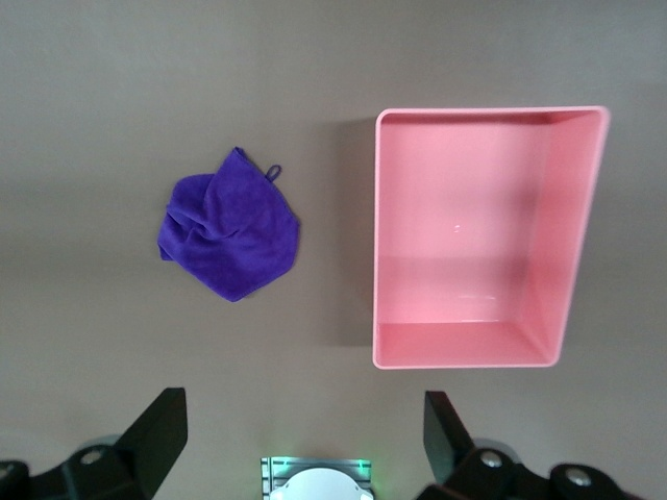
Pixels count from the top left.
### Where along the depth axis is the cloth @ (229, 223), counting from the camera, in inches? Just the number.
21.3

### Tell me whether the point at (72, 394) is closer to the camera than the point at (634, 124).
No

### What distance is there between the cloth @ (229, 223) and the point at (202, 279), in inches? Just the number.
3.6

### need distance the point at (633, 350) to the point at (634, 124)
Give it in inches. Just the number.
13.8

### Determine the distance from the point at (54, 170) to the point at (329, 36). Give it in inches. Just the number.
16.0

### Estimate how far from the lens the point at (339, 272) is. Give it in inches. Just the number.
23.1

